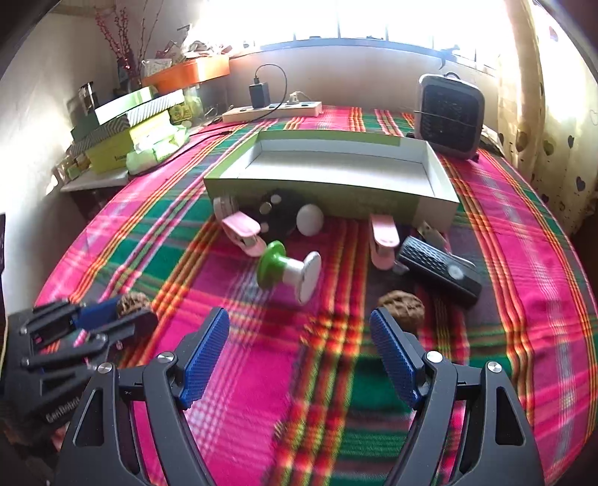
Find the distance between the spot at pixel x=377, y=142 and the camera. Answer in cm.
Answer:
26.6cm.
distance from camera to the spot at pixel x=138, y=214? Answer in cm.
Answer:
25.2cm.
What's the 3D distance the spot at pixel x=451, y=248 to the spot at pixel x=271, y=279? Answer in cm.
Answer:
15.1cm.
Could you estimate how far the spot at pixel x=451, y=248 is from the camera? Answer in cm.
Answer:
16.5cm.
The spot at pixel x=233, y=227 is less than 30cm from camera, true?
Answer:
Yes.
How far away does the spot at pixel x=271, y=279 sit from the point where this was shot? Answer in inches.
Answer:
5.5in.
